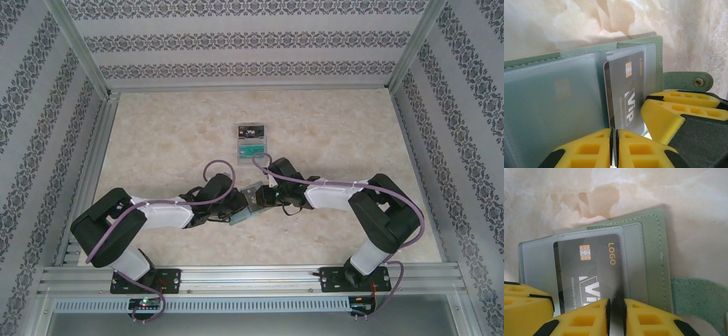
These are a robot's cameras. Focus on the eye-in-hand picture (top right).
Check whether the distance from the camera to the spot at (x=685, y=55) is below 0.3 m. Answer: Yep.
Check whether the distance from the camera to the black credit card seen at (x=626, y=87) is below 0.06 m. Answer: Nope.
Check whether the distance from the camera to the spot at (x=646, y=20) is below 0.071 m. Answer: Nope.
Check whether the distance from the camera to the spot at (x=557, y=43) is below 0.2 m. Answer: Yep.
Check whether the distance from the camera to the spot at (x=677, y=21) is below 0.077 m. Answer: Nope.
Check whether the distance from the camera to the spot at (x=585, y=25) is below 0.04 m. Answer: Nope.
